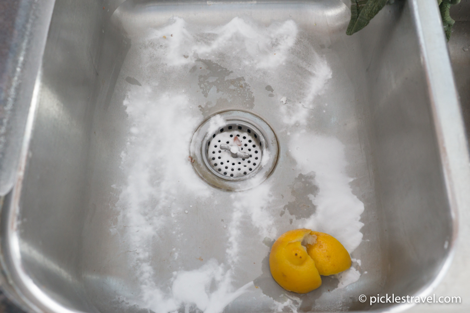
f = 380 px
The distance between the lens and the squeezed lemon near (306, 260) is 16.7 in.
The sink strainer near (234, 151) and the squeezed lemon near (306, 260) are 6.6 in apart.
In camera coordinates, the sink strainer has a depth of 20.0 in.
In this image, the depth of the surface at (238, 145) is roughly 20.3 in.
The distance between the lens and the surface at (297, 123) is 20.6 in.
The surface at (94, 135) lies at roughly 19.5 in from the camera.
